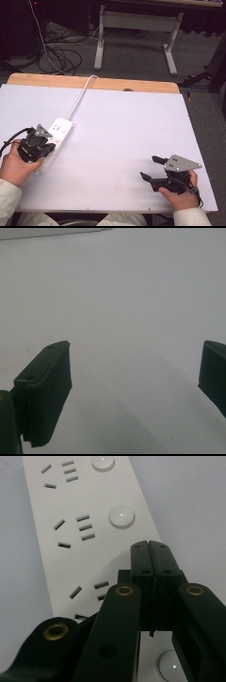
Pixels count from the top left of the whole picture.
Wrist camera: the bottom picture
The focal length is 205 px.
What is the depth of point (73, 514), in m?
0.12
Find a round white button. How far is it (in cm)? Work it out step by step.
Pixel: (122, 516)
Endpoints: (108, 517), (135, 517)
Size in pixels = 135 - 108 = 27 px
Actual size ≈ 1.5 cm
Distance = focal length * actual size / size in pixels = 205 * 1.5 / 27 = 11.4 cm
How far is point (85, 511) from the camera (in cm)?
12.1
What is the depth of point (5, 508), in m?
0.16
